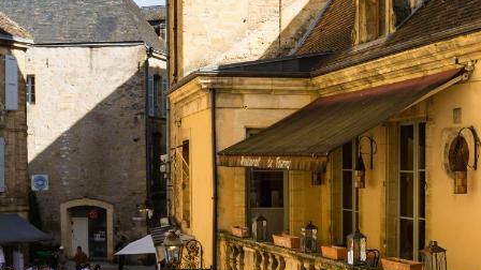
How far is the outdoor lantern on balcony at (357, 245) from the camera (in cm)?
908.6
